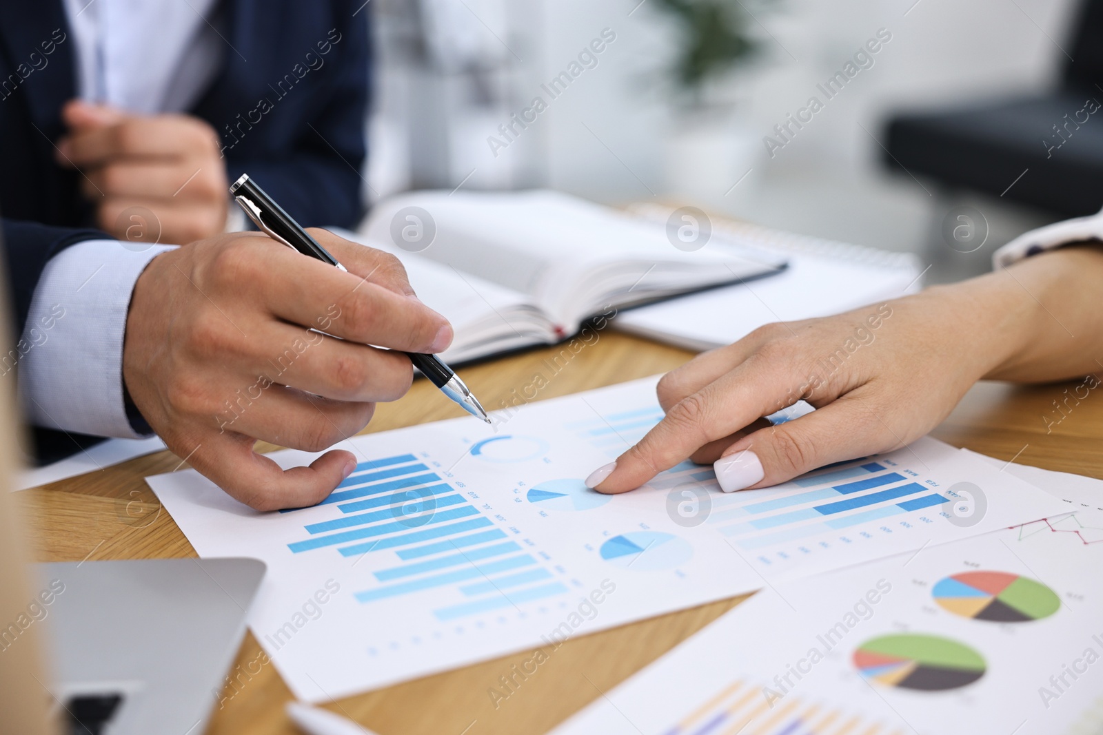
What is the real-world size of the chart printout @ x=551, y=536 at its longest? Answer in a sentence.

I'd say 27.3 cm.

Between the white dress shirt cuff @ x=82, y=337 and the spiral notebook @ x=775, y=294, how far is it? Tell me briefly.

33.1 cm or so.

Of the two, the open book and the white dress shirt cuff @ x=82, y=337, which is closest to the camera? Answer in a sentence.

It looks like the white dress shirt cuff is nearer.

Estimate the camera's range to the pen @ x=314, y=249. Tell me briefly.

About 43.8 cm from the camera.

